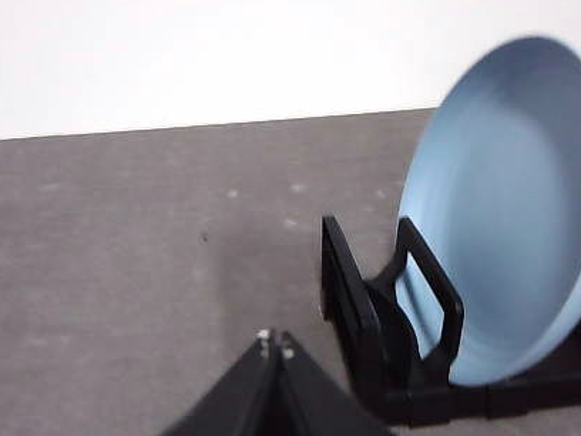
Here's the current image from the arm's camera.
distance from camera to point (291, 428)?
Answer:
9.9 centimetres
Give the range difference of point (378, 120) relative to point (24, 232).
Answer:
22.7 centimetres
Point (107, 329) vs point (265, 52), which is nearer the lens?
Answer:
point (107, 329)
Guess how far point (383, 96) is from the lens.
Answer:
83.5 centimetres
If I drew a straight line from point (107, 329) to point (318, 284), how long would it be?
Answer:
15.9 centimetres
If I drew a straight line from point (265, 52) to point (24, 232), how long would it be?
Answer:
36.7 centimetres
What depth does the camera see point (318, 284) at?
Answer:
49.6 centimetres
